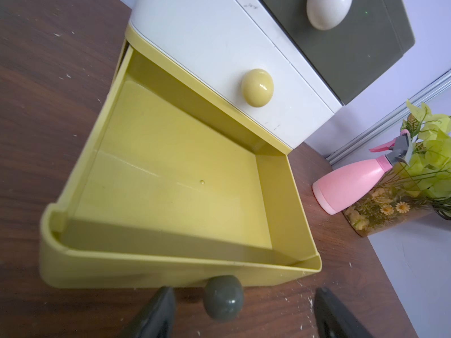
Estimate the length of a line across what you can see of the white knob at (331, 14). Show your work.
Real size ≈ 2.6 cm
Opposite edges: (307, 14), (346, 14)
Size in the image = 346 − 307 = 39 px
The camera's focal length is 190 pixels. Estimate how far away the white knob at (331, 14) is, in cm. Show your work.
Distance from the camera = focal length × real size ÷ size in the image = 190 × 2.6 ÷ 39 = 12.7 cm
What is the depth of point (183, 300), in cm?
14.3
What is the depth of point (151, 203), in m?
0.156
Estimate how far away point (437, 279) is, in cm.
45.4
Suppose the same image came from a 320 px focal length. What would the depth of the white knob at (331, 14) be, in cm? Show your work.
Distance from the camera = focal length × real size ÷ size in the image = 320 × 2.6 ÷ 39 = 21.3 cm
